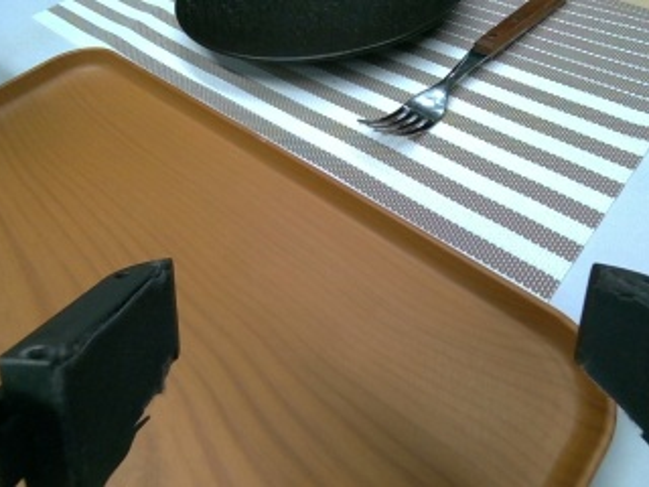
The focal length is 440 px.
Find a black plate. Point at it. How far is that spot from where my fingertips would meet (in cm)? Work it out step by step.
Where the fingertips would meet: pixel (366, 269), depth ≈ 11.2 cm
Black plate: pixel (252, 29), depth ≈ 30.6 cm
Ahead = object depth - fingertip depth = 30.6 - 11.2 = 19.4 cm
Right of the fingertips ≈ -6.4 cm
Down from the fingertips ≈ -15.5 cm
Total distance = sqrt(ahead^2 + right^2 + down^2) = sqrt(19.4^2 + (-6.4)^2 + (-15.5)^2) = 25.6 cm
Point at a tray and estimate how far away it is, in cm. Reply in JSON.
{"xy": [376, 370], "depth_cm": 16.6}
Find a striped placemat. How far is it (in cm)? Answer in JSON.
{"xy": [508, 181], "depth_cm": 21.8}
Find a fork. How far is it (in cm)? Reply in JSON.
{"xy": [420, 112], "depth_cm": 25.1}
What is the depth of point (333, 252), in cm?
19.8
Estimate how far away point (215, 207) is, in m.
0.221
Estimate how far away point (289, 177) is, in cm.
22.6
